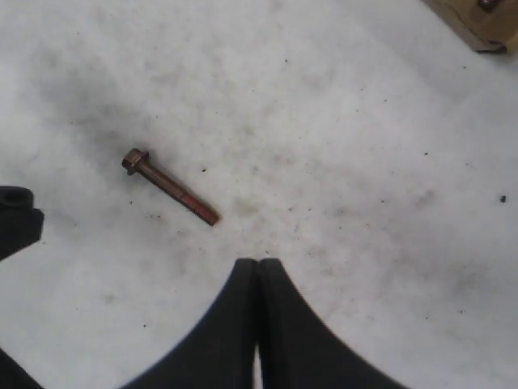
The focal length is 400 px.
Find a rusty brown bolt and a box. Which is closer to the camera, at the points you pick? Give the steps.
Rusty brown bolt: pixel (171, 186), depth ≈ 27.4 cm
Box: pixel (477, 19), depth ≈ 19.8 cm
Depths: 19.8 < 27.4
Closer to the camera: box
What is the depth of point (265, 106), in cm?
25.3
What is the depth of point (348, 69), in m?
0.237
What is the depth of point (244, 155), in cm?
26.4
